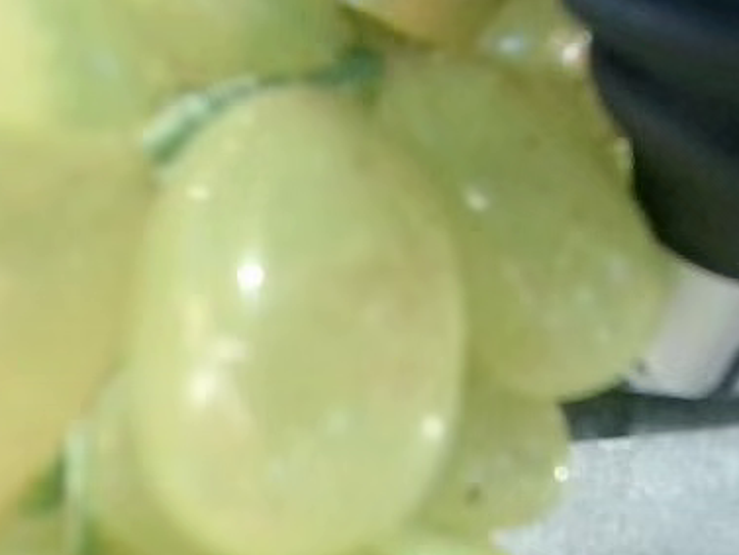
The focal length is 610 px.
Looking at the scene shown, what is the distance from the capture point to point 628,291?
6.9 centimetres

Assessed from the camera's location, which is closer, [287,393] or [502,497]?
[287,393]

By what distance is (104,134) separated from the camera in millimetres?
62

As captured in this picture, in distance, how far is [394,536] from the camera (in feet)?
0.257

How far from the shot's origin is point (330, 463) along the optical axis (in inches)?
2.48

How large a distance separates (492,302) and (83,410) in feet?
0.145

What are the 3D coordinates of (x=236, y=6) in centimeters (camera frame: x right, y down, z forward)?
(-1.4, -2.8, 6.4)

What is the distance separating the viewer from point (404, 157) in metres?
0.066

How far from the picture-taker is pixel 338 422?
6.3 cm

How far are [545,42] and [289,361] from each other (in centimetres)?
5.5

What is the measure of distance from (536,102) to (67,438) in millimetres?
62

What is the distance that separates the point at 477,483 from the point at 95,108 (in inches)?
2.51

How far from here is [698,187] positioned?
5.8 cm

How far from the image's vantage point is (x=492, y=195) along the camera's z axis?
0.067m

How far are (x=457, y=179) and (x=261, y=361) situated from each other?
29 millimetres

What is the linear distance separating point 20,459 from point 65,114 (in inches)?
1.32

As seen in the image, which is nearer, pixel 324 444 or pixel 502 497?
pixel 324 444

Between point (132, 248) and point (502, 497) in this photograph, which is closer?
point (132, 248)

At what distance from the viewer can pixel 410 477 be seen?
0.068 metres

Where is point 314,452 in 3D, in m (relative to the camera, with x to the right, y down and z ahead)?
(-0.005, 0.017, 0.062)

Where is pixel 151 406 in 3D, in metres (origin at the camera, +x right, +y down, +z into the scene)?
(-0.021, 0.012, 0.061)
